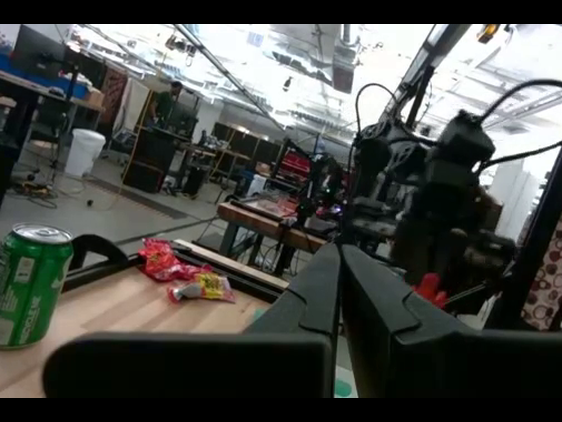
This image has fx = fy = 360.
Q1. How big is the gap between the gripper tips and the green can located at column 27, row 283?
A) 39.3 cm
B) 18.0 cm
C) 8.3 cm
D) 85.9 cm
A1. A

